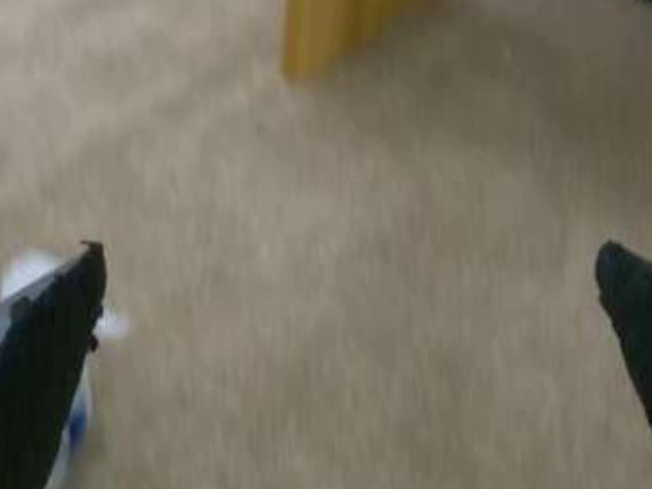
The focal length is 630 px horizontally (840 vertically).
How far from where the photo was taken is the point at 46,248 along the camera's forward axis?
538mm

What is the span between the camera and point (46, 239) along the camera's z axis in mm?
547

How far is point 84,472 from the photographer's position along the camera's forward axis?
0.424 metres

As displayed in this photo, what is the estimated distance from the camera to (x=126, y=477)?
42.8 cm
